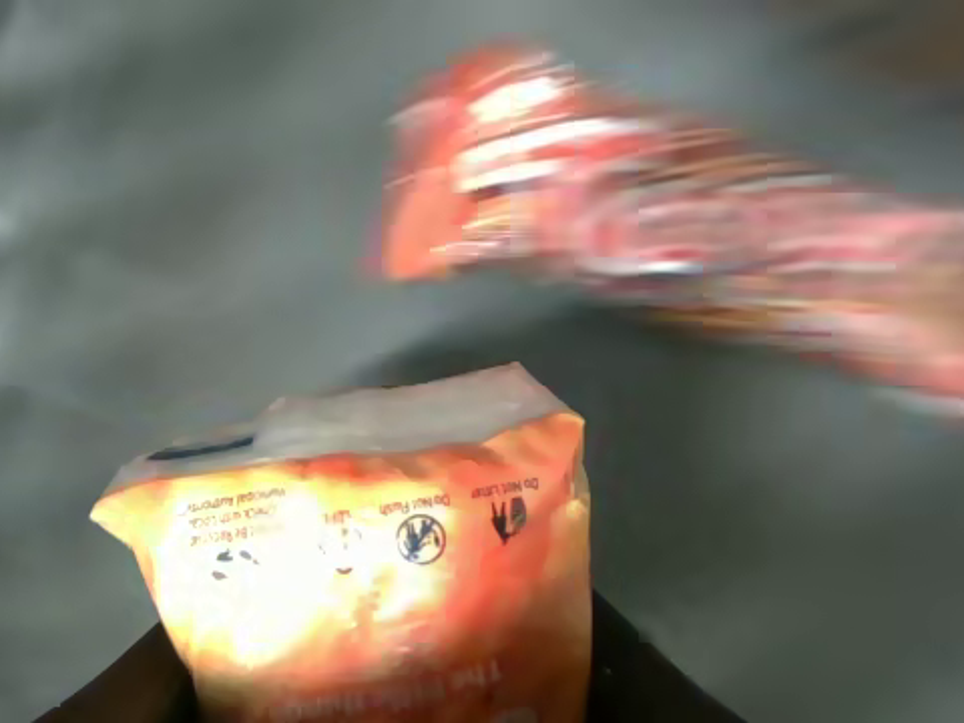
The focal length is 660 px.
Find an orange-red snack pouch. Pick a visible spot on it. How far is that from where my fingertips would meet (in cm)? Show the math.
Where the fingertips would meet: at (379, 593), depth ~ 9.5 cm
Orange-red snack pouch: at (356, 539), depth ~ 6.3 cm
Ahead = object depth - fingertip depth = 6.3 - 9.5 = -3.2 cm
Right of the fingertips ~ -0.2 cm
Down from the fingertips ~ -1.7 cm
Total distance = sqrt(ahead**2 + right**2 + down**2) = sqrt((-3.2)**2 + (-0.2)**2 + (-1.7)**2) = 3.6 cm
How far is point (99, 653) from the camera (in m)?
0.143
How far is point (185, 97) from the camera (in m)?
0.128
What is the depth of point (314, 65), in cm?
13.0
